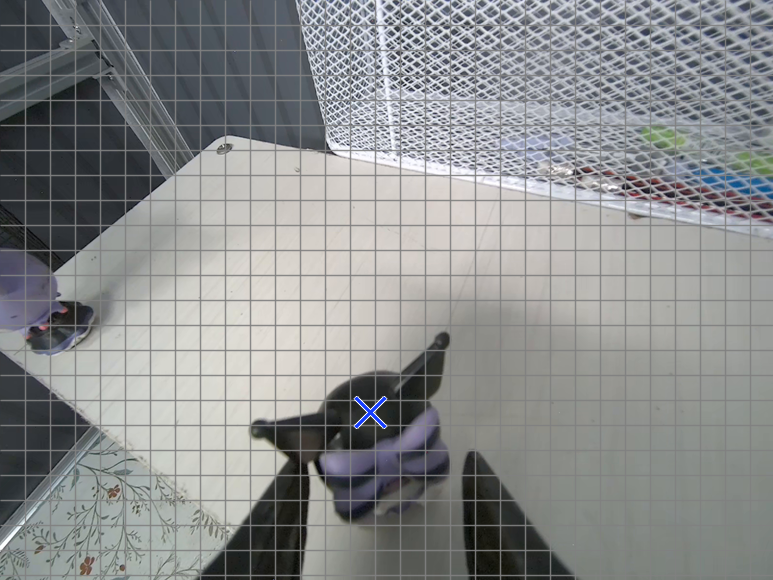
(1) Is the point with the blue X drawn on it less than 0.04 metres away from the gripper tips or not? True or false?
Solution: True.
